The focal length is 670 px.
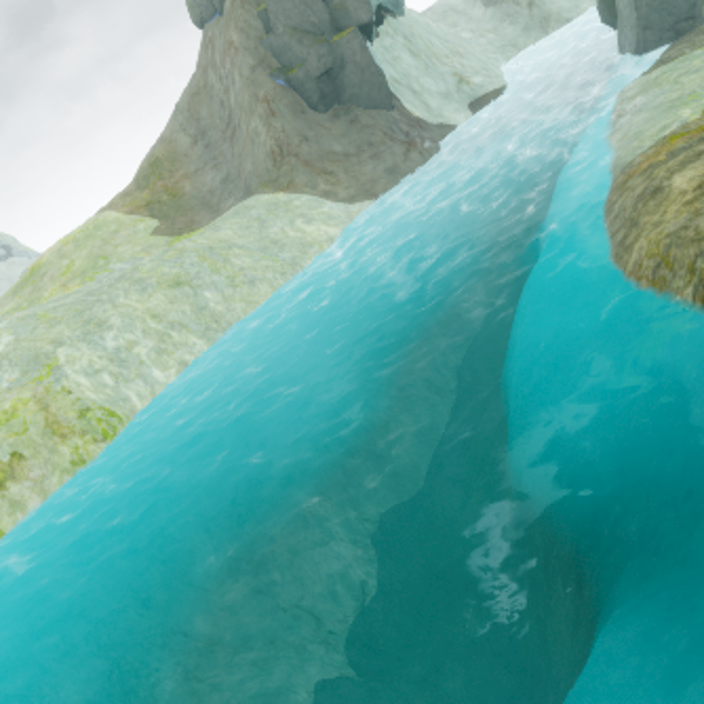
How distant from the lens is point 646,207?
50.3 ft

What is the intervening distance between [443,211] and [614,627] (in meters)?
28.5

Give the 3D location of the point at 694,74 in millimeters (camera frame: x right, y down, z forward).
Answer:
(11635, -9528, 24015)

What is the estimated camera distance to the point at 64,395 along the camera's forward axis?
24.6 metres

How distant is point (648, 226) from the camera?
14614 millimetres

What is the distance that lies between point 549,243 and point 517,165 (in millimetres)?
20260

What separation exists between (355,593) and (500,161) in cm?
2818

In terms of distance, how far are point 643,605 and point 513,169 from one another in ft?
109

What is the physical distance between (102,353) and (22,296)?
1703 cm

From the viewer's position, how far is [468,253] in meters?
33.1

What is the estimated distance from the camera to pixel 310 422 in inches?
928

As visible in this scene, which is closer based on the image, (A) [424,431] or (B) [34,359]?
(A) [424,431]

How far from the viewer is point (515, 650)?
1825 centimetres

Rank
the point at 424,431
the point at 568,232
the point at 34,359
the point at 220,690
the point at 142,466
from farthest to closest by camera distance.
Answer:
the point at 34,359 → the point at 424,431 → the point at 142,466 → the point at 568,232 → the point at 220,690

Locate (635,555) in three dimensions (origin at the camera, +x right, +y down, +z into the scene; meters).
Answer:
(4.96, 3.60, 12.39)

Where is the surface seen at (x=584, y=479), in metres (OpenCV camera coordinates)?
(4.82, 2.67, 14.59)

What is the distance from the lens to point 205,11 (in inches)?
1788

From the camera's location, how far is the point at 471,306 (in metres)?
30.6

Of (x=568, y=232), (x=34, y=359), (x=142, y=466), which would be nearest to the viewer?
(x=568, y=232)

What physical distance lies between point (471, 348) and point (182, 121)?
29.7 m

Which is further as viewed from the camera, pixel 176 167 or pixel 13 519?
pixel 176 167

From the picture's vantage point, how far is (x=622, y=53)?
3527 cm

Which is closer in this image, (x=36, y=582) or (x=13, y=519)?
(x=36, y=582)
